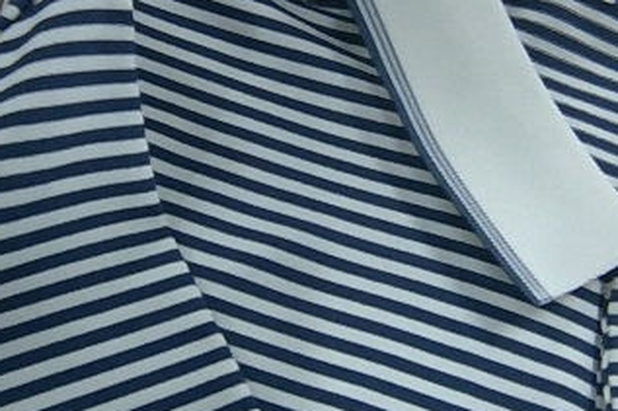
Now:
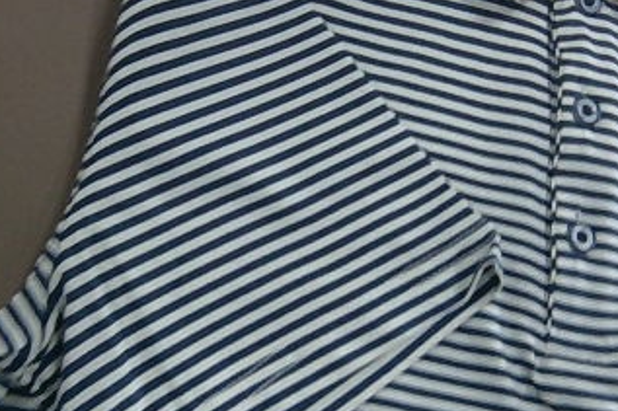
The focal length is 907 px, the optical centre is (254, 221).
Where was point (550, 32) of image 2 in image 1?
[599, 353]
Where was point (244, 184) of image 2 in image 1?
out of view
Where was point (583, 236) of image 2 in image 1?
out of view
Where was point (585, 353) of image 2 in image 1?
out of view
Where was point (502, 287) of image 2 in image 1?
out of view
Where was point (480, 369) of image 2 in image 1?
out of view
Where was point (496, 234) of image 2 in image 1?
out of view
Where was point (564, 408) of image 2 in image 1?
out of view
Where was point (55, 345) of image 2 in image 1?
out of view
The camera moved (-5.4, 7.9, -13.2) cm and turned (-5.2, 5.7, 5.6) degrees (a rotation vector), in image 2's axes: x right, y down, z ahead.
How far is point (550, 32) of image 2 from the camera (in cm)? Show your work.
Match in image 1: (599, 353)
Lens distortion: small
With the camera's turn undone = (599, 353) rotated by (5.2, -5.7, -5.6) degrees = (504, 238)
Disparity in y = 238 - 32 = 206 px
Pixels from centre = 238 - 221 = 17 px
Depth = (focal length · move down - pixels from centre · move ahead) / disparity = (907 · 7.9 - 17 · (-13.2)) / 206 = (7165.3 - (-224.4)) / 206 = 7389.7 / 206 = 35.9 cm
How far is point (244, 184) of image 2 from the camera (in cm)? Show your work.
Match in image 1: out of view, so can't triangulate
Estimated depth ≈ 30.8 cm
